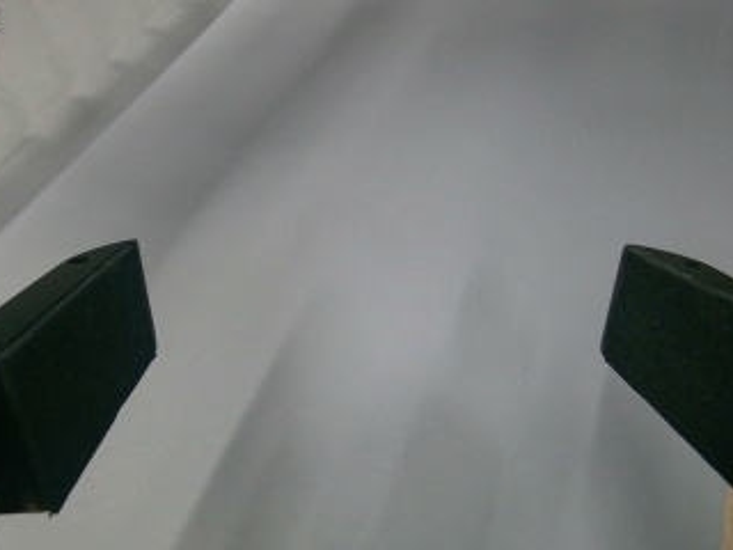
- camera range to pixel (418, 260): 153 mm
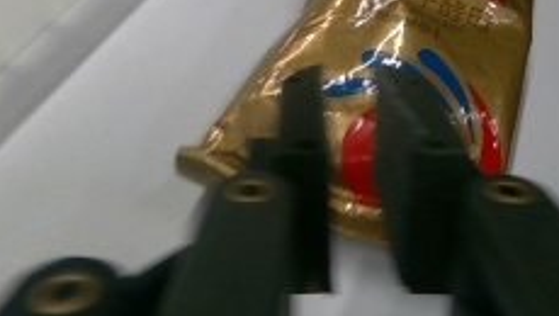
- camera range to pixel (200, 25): 213 mm
